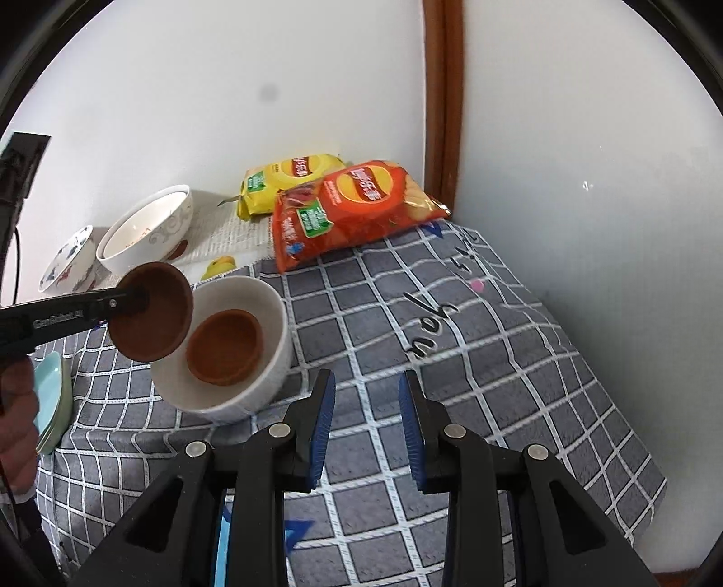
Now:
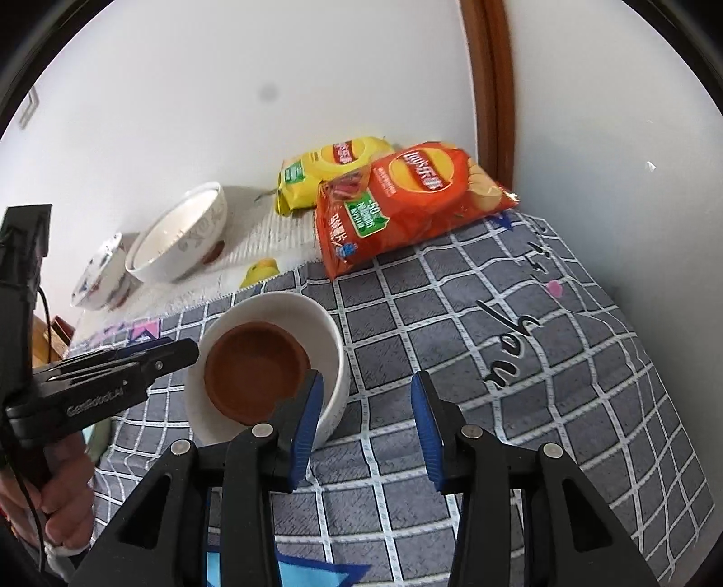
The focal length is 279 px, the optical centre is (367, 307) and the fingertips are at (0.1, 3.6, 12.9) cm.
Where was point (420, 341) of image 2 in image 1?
[353, 323]
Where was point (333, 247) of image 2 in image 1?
[284, 245]
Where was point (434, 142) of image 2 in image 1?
[379, 160]
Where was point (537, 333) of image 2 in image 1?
[454, 317]
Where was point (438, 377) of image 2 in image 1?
[368, 350]
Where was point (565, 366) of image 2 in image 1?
[481, 344]
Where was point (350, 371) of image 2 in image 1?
[293, 347]
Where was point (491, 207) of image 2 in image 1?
[423, 217]
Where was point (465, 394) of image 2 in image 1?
[389, 362]
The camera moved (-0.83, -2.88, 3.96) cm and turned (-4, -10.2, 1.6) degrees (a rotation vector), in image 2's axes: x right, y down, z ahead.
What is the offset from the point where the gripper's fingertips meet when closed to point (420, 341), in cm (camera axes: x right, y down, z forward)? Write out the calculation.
Match in image 1: (353, 323)
Lens distortion: small
Corrected for the turn = (353, 323) rotated by (4, 10.2, -1.6) degrees = (403, 303)
Parallax in y = 303 - 341 = -38 px
Pixels from centre = 303 - 307 = -4 px
Depth = (focal length * move down - pixels from centre * move ahead) / parallax = (279 * (-2.88) - (-4) * 3.96) / (-38) = (-803.52 - (-15.84)) / (-38) = -787.68 / (-38) = 20.7 cm
Right of the camera: about 4.1 cm
Down from the camera: about 2.5 cm
From the fingertips = (right, down, depth) - fingertips = (4.1, 2.5, 20.7) - (0.1, 3.6, 12.9) = (4.0, -1.1, 7.8) cm
Is that point where the fingertips would close? no
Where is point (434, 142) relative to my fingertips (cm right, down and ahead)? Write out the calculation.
Match in image 1: (379, 160)
Lens distortion: too large to triangulate
Depth: about 25.8 cm
Right of the camera: about 7.3 cm
Down from the camera: about -18.0 cm
From the fingertips = (right, down, depth) - fingertips = (7.3, -18.0, 25.8) - (0.1, 3.6, 12.9) = (7.2, -21.6, 12.9) cm
Is that point where the fingertips would close? no
